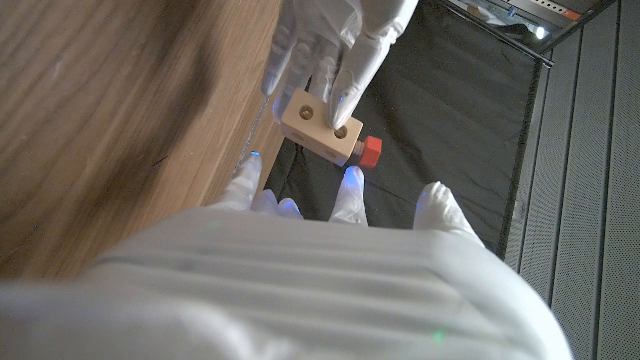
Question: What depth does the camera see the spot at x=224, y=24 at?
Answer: around 24.8 centimeters

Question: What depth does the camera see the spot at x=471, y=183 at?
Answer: around 77.4 centimeters

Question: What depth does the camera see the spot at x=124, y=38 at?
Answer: around 15.5 centimeters

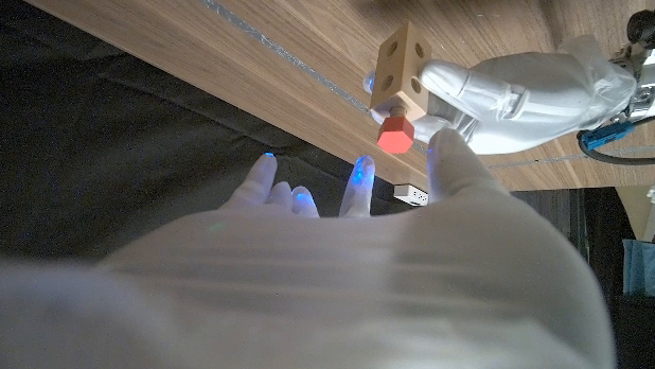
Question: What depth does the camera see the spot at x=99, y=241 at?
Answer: around 44.6 centimeters

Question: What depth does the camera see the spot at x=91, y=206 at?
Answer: around 44.6 centimeters

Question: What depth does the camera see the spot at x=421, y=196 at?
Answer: around 94.6 centimeters

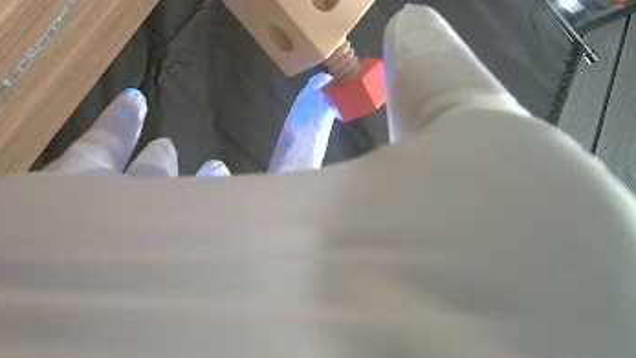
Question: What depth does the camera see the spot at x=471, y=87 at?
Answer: around 9.5 centimeters

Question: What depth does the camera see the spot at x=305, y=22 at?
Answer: around 12.8 centimeters

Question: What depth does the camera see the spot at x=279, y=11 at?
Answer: around 12.6 centimeters

